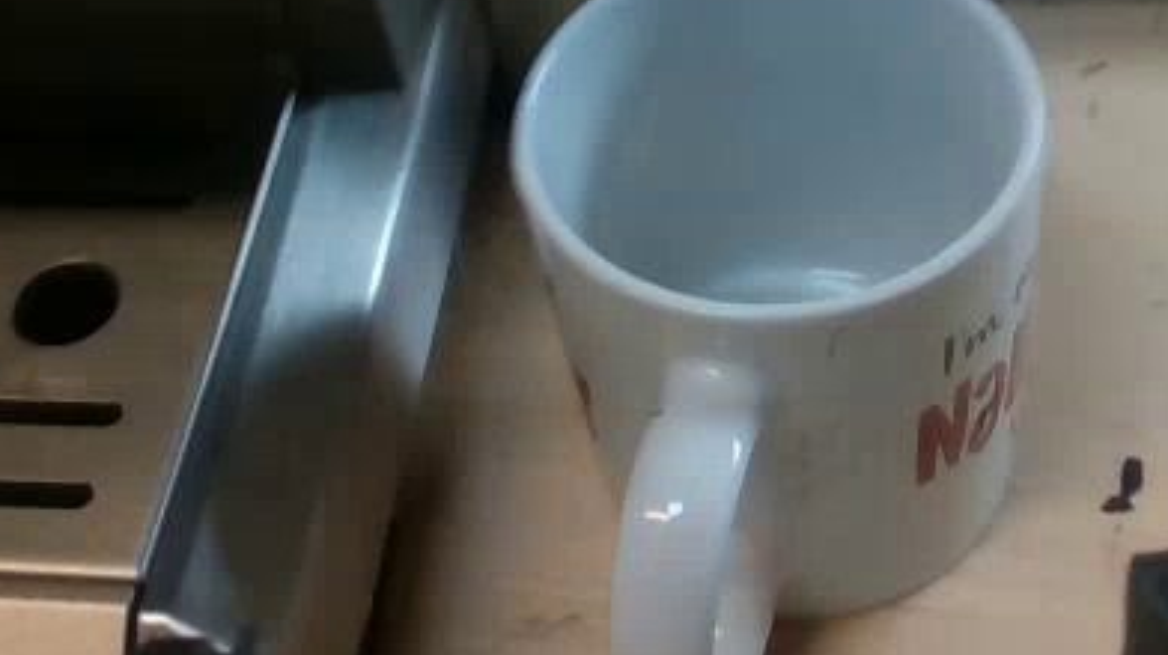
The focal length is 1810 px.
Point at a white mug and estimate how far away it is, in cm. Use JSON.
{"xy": [779, 138], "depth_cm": 32.8}
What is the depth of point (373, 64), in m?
0.344
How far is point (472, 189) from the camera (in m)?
0.402
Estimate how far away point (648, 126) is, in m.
0.312
